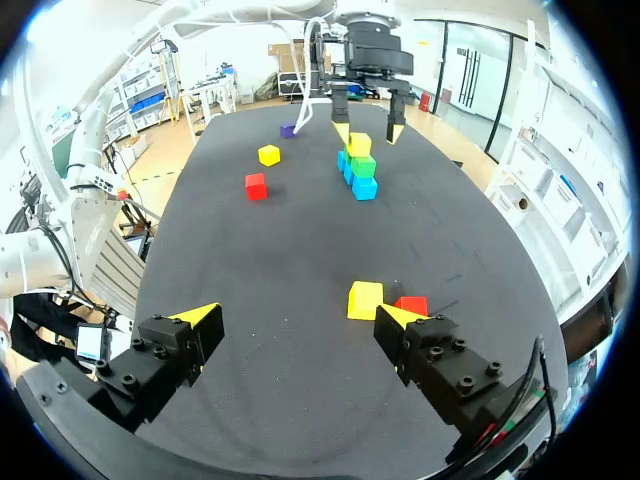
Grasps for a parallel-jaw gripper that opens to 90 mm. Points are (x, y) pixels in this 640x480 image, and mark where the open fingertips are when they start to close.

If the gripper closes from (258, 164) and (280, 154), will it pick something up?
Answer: Yes

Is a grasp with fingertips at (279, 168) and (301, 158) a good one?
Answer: No

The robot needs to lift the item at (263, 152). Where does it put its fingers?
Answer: [[256, 164], [282, 154]]

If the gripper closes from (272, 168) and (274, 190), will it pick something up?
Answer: No

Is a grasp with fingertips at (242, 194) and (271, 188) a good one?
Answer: Yes

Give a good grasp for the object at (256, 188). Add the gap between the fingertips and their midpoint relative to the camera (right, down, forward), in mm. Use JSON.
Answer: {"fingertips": [[242, 193], [271, 188]], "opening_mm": 50, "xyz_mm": [-81, -68, 334]}

